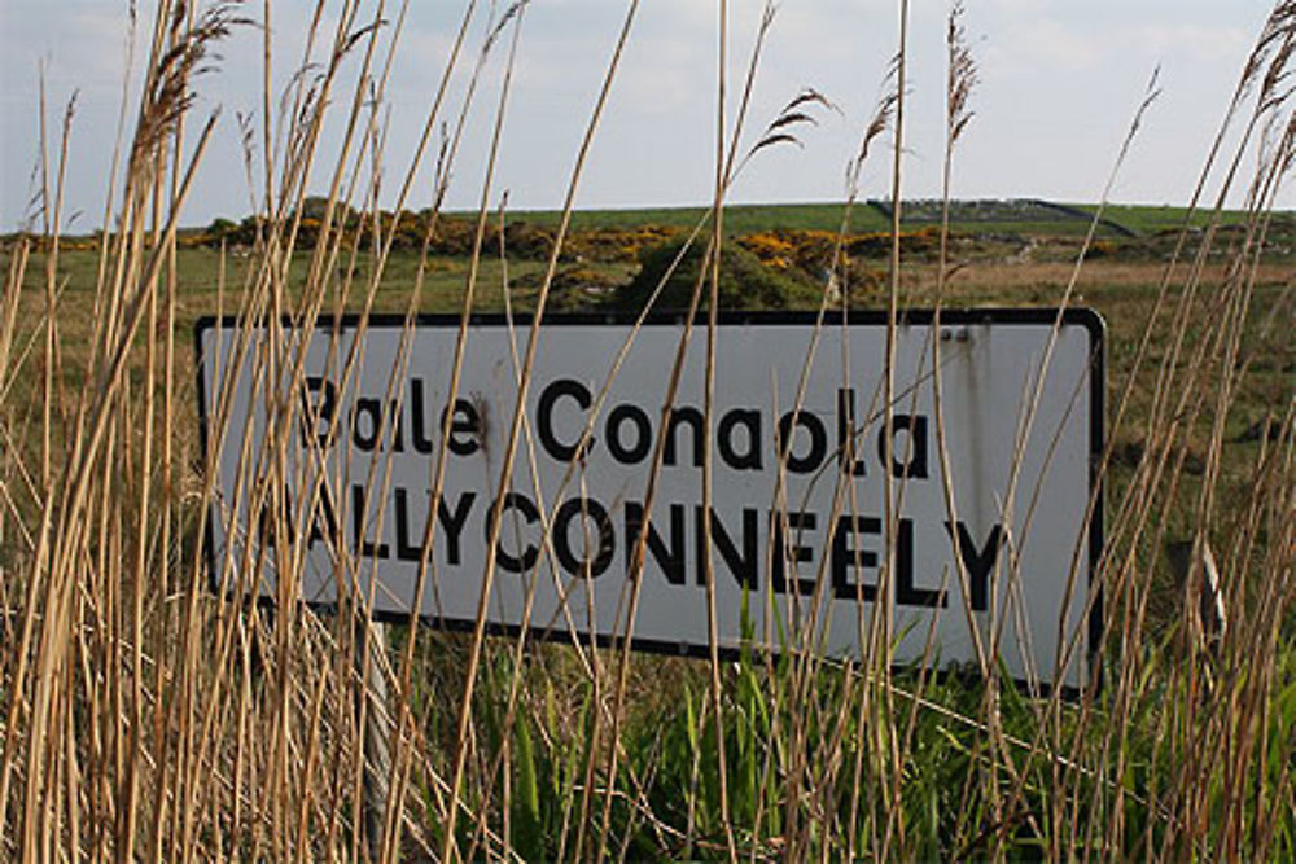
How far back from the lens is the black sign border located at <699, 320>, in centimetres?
361.9 centimetres
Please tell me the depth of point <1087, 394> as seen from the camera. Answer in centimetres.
324.9 centimetres
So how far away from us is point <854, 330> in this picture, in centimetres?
351.5 centimetres
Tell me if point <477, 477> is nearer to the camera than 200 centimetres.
no
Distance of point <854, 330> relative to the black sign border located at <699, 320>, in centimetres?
26.4 centimetres
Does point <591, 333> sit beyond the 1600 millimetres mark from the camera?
yes
